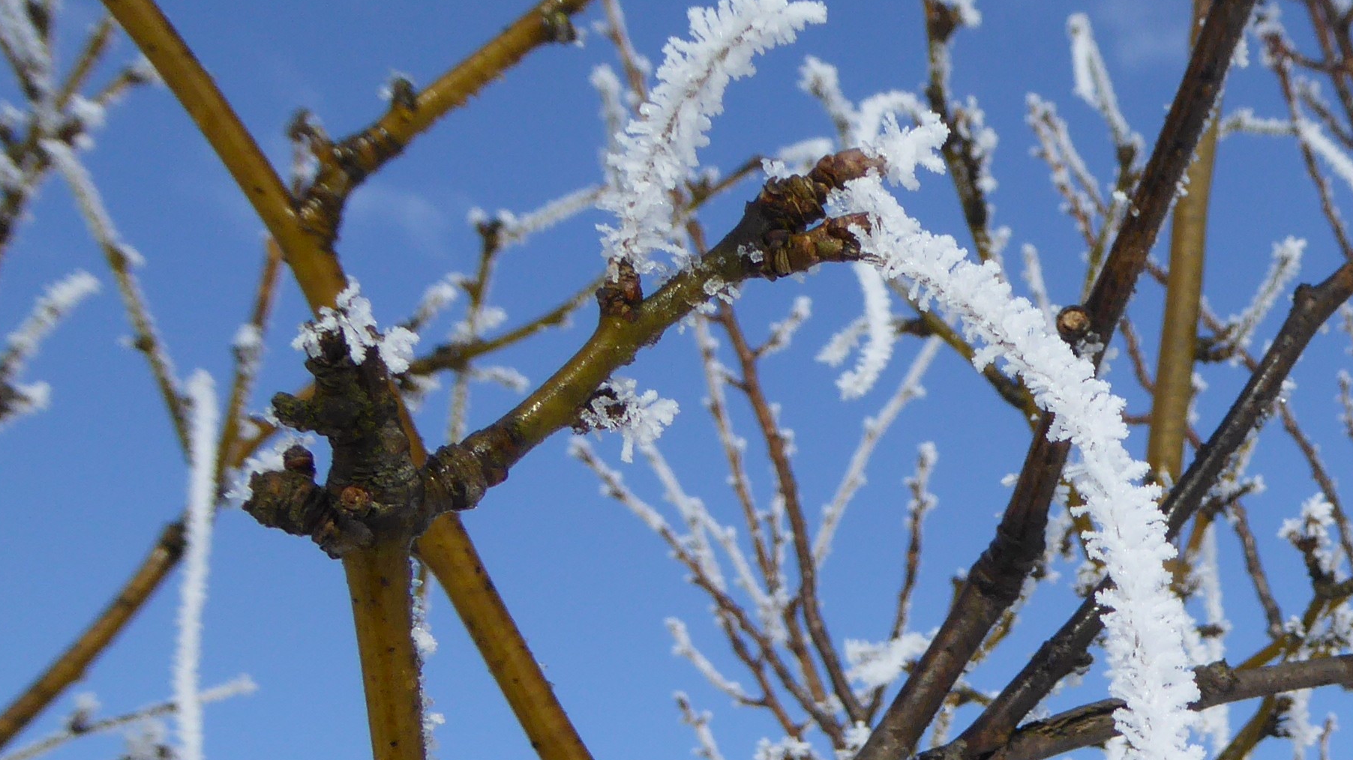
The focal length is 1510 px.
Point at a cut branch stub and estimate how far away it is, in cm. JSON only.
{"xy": [490, 453], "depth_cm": 32.0}
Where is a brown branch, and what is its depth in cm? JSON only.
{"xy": [1317, 676], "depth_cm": 43.2}
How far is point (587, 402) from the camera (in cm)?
32.8
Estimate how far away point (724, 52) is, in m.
0.31
